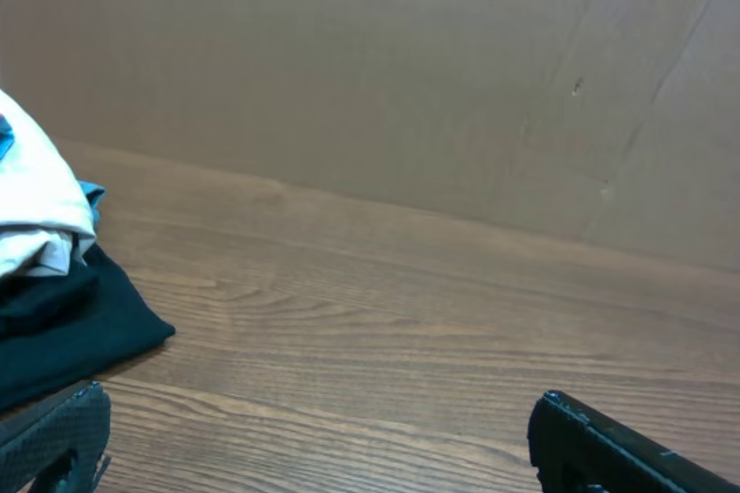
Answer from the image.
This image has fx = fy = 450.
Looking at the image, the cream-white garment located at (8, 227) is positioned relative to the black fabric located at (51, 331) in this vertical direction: up.
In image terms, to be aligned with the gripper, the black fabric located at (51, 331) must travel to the right.
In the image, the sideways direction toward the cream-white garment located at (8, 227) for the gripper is left.
